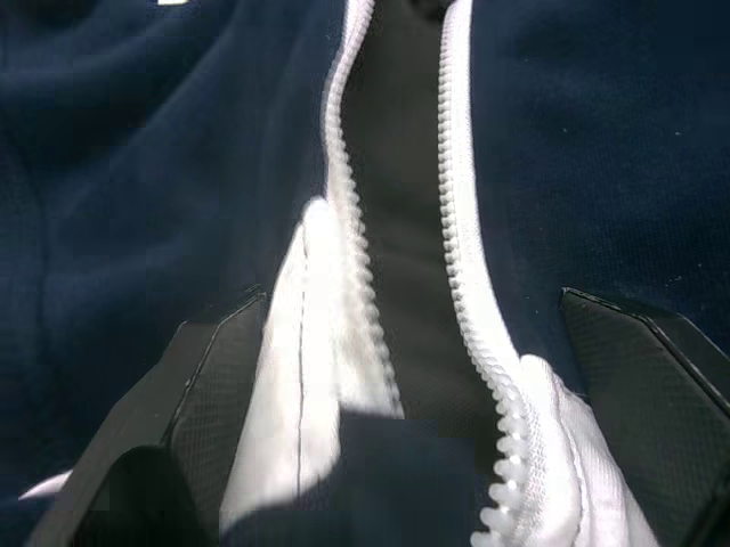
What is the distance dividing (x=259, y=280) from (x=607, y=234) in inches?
3.20

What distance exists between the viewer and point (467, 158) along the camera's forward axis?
11.4 centimetres

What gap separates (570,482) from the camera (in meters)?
0.07

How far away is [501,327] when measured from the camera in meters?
0.09

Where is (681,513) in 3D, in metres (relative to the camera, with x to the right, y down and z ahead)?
(0.048, 0.036, 0.068)

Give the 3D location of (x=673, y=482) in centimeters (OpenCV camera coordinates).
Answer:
(4.8, 3.2, 6.8)

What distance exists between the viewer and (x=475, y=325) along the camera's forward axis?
0.10 m

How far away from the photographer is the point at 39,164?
0.392 ft

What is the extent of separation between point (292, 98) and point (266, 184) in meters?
0.03

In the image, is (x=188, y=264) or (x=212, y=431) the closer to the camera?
(x=212, y=431)

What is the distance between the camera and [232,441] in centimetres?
7.6

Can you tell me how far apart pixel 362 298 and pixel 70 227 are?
77 millimetres

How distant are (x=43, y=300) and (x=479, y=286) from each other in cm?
9.6

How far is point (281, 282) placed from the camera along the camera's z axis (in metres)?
0.10

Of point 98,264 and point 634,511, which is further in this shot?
point 98,264

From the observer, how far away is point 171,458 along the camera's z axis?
5.9 centimetres

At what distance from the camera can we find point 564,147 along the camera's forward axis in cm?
11.1

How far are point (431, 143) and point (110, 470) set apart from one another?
100 mm

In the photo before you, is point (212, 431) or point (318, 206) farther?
point (318, 206)

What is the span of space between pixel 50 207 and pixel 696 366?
0.470 ft

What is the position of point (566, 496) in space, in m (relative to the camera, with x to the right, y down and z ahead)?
(0.033, 0.037, 0.074)
